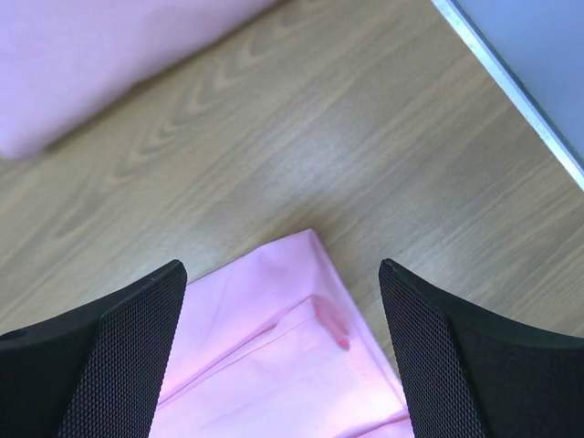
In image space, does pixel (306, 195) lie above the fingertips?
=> yes
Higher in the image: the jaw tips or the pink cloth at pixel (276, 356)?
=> the jaw tips
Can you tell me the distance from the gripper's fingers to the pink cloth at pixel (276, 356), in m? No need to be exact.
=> 0.11 m
